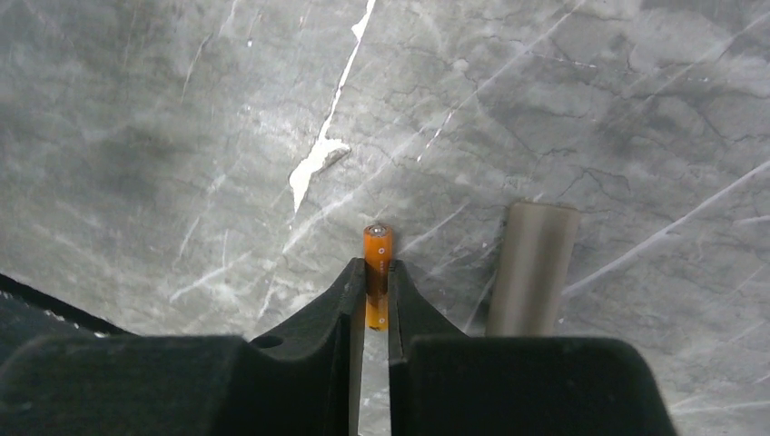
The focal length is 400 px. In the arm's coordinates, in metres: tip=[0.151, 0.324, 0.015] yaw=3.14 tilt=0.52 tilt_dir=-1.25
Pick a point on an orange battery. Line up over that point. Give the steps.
Orange battery: at (378, 233)
Spot straight below the gripper: (380, 258)
Error right in the picture ≈ 0.001 m
Error up in the picture ≈ 0.013 m
Picture right, in the arm's axes = (cos(yaw), sin(yaw)) = (cos(3.14), sin(3.14)) = (-1.000, 0.002)
Picture up, in the arm's axes = (-sin(yaw), cos(yaw)) = (-0.002, -1.000)
Move = error right · picture right + error up · picture up = 0.001 · (-1.000, 0.002) + 0.013 · (-0.002, -1.000) = (-0.001, -0.013) m
New position = tip + move = (0.151, 0.324) + (-0.001, -0.013) = (0.150, 0.311) m
Distance to move = √((-0.001)² + (-0.013)²) = 0.013 m
Lined up already (within 0.02 m)? 0.013 < 0.02, so yes
